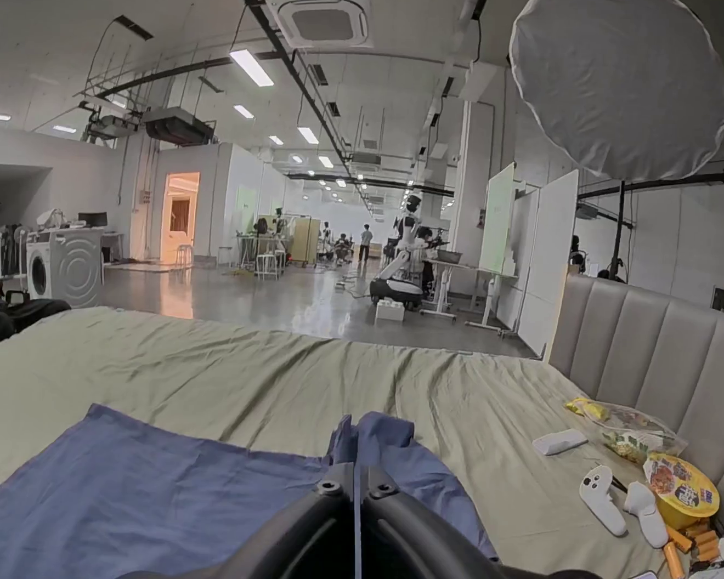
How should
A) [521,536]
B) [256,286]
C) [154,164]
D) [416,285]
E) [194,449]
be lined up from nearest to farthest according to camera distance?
[521,536] < [194,449] < [416,285] < [256,286] < [154,164]

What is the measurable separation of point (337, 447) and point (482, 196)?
5946 mm

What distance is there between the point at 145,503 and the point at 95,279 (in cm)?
282.8

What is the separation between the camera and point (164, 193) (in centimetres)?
646.0

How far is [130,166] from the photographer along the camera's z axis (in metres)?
5.755

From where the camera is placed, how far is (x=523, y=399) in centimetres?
70.6

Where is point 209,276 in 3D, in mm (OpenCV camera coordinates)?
(-2870, -310, 5451)

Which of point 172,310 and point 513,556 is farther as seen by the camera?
point 172,310

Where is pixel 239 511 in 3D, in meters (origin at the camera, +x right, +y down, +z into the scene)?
(-0.153, 0.267, 0.296)

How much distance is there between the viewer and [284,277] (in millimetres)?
5950

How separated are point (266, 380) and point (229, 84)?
25.409 ft

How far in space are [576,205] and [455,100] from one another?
508.0cm

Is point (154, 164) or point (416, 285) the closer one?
point (416, 285)

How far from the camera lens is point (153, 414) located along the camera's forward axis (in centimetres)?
45.2

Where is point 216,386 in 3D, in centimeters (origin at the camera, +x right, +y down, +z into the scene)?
(-31.7, 20.2, 60.3)

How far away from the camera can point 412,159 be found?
24.215 feet

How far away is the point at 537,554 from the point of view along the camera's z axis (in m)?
0.252

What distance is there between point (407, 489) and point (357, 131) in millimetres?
8350

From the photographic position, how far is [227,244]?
673.6 cm

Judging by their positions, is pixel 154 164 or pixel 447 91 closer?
pixel 447 91

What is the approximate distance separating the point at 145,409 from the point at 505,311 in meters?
4.070

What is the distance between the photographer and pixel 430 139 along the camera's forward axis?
270.51 inches

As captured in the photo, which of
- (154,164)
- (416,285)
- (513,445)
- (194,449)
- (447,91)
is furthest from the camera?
(154,164)
